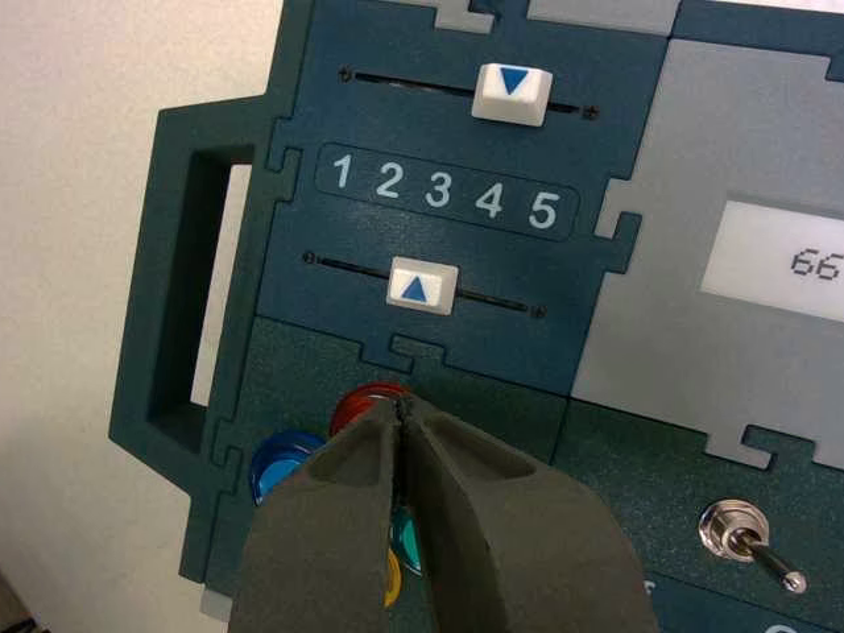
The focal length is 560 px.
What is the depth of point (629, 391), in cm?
15.6
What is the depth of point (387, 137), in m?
0.166
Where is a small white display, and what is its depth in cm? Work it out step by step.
Location: (801, 263)
Edges: (810, 315), (827, 217)
Size in the image = √((827 - 810)² + (315 - 217)²) = 99 px
Real size ≈ 2.5 cm
Depth = focal length × real size / size in the image = 560 × 2.5 / 99 = 14.1 cm
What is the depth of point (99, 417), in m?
0.305
